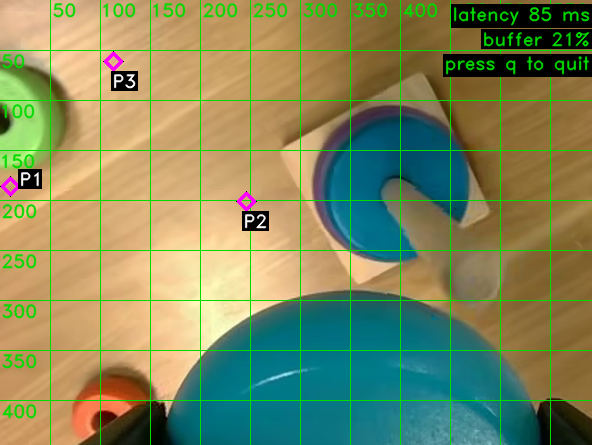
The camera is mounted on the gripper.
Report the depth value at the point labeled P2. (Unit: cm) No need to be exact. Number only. 30
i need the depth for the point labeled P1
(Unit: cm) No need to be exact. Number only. 31
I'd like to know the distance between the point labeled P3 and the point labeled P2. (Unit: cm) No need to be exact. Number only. 10
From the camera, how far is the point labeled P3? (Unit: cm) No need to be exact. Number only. 29
